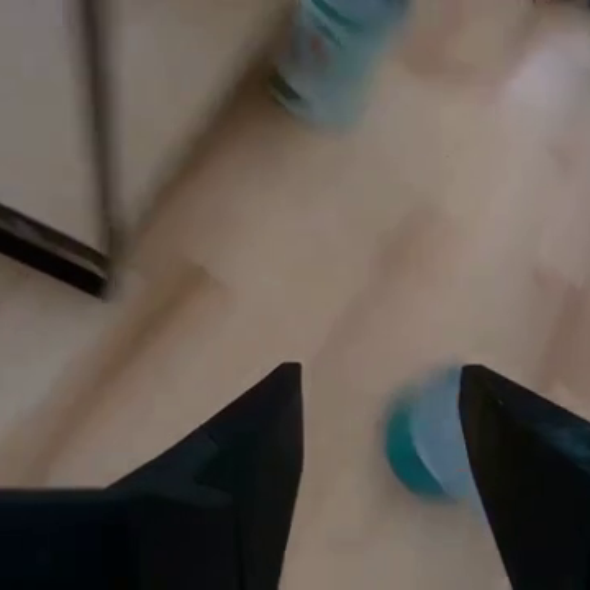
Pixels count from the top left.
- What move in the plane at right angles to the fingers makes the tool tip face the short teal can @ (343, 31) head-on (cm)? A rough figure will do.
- Left: 1 cm / up: 10 cm
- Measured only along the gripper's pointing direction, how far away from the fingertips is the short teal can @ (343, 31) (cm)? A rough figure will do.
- 24 cm
